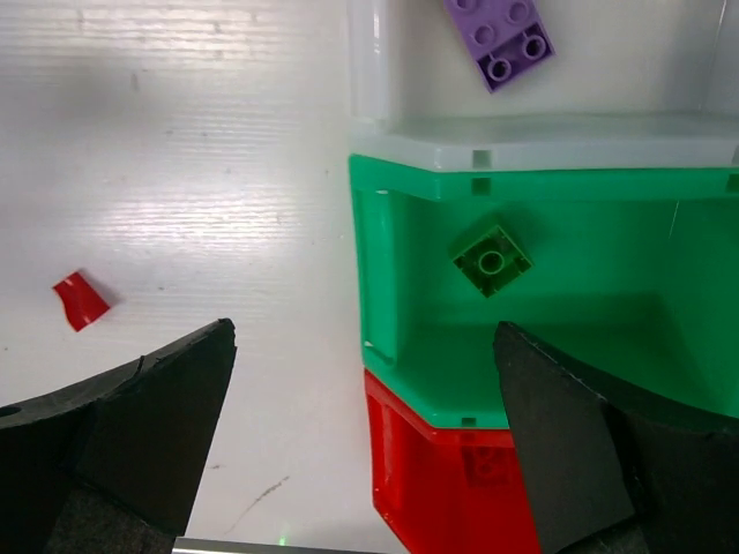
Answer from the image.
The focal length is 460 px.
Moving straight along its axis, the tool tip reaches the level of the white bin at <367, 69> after one hundred six millimetres.
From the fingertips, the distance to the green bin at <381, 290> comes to eighty-one millimetres.
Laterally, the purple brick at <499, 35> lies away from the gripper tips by fifty-six millimetres right.
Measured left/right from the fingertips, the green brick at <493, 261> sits sixty-four millimetres right.
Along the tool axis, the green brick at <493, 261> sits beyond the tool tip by seventy-six millimetres.
